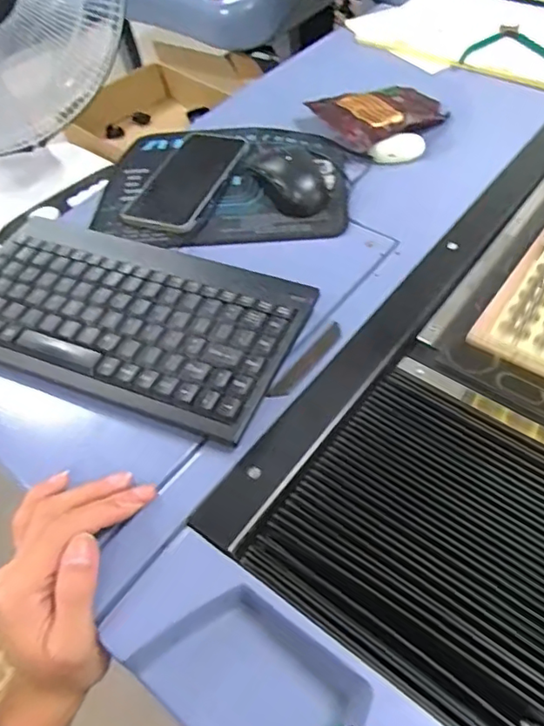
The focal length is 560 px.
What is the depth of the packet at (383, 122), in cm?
68.5
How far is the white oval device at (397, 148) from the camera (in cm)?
64.9
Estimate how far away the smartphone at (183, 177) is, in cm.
60.0
